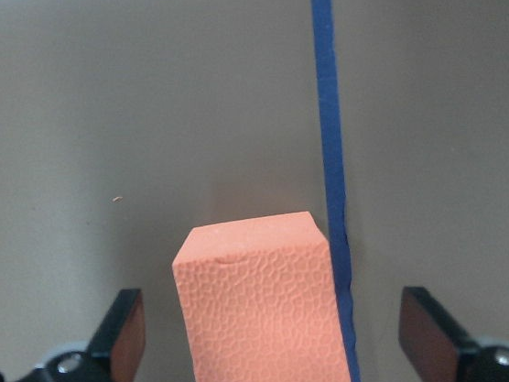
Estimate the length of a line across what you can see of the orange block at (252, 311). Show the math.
Physical span ~ 5.5 cm
Opposite edges: (185, 323), (335, 298)
Apparent span = sqrt((335 - 185)**2 + (323 - 298)**2) = 152 px
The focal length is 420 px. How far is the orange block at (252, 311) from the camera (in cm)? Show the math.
Distance from the camera = focal length * physical span / apparent span = 420 * 5.5 / 152 = 15.2 cm
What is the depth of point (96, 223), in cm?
21.2
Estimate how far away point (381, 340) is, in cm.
21.4
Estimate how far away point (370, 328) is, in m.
0.214
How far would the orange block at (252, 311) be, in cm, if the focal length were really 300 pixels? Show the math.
Distance from the camera = focal length * physical span / apparent span = 300 * 5.5 / 152 = 10.9 cm
